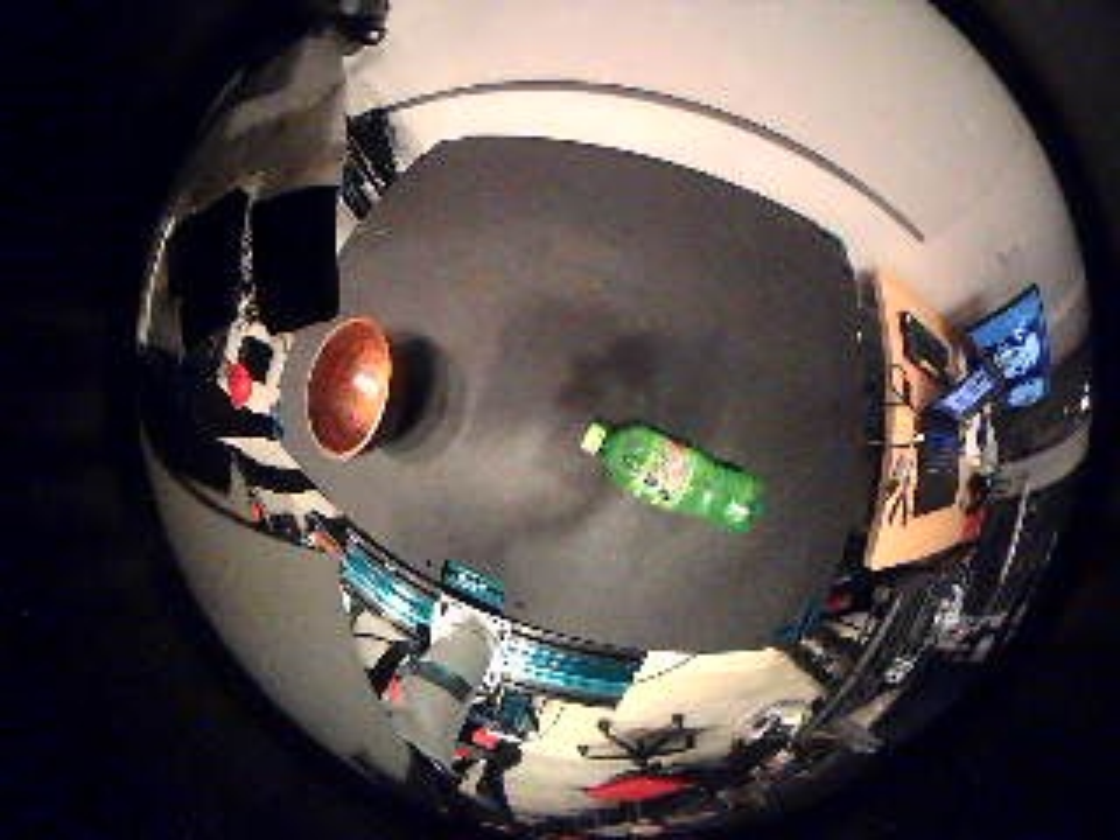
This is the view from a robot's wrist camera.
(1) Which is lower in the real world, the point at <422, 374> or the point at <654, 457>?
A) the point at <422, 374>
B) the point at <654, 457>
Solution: A
